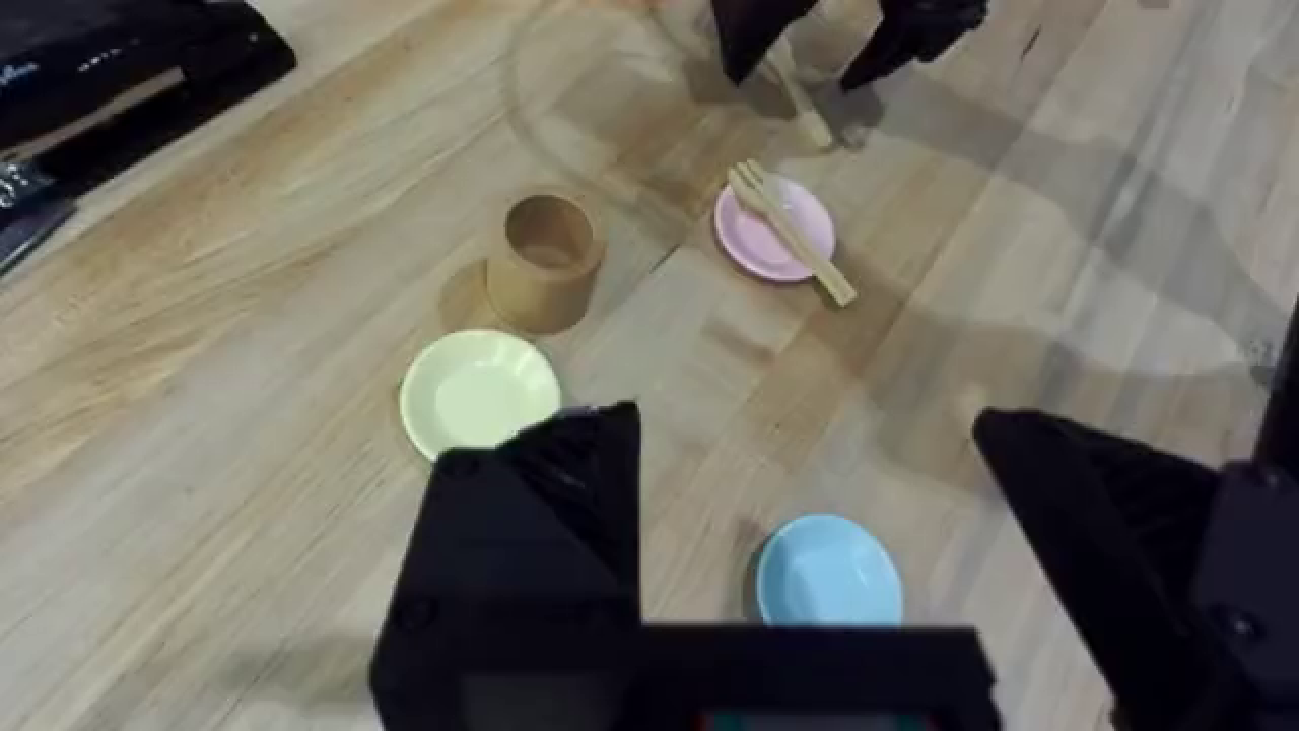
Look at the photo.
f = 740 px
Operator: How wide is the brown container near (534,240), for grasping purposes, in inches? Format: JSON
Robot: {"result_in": 2.1}
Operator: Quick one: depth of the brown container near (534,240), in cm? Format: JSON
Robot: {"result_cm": 40.3}
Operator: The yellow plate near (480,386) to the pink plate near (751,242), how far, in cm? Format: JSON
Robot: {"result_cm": 19.2}
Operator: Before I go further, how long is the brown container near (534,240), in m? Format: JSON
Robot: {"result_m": 0.075}
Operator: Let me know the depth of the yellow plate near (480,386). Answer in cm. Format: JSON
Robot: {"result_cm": 38.5}
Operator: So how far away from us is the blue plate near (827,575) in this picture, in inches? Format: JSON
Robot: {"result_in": 15.1}
